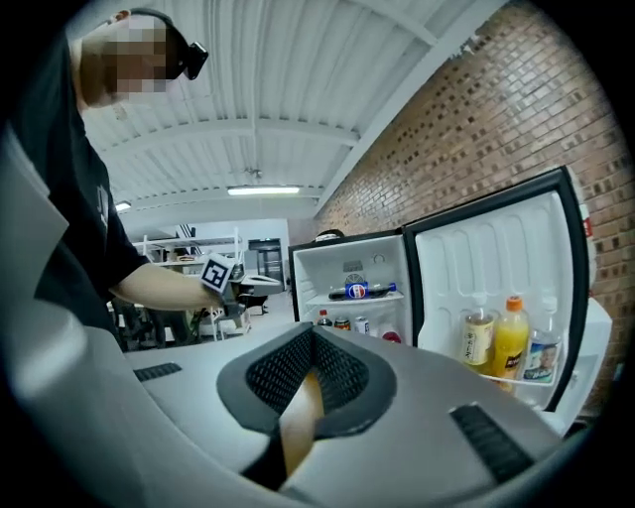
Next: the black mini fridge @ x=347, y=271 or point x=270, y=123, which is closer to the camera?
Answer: the black mini fridge @ x=347, y=271
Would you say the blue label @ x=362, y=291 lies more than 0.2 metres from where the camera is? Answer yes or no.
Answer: yes
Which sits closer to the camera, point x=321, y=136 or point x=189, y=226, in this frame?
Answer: point x=321, y=136
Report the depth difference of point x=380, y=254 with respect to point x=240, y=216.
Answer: about -2.5 metres
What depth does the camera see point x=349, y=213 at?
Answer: about 2.2 metres
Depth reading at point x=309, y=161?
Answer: about 2.3 metres
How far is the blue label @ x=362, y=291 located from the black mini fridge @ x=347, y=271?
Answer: about 0.2 metres
